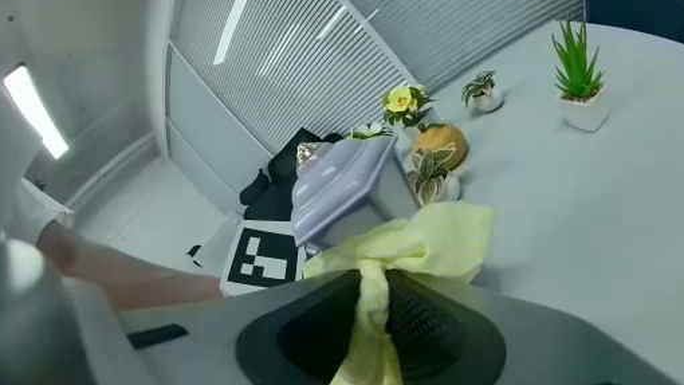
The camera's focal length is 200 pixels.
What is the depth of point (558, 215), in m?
0.152
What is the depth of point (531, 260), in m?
0.145
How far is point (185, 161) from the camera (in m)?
2.147
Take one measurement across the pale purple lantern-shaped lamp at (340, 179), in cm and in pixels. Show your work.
True size ≈ 4.3 cm
Edges: (329, 149), (360, 232)
Apparent size = √((360 − 329)² + (232 − 149)²) = 89 px
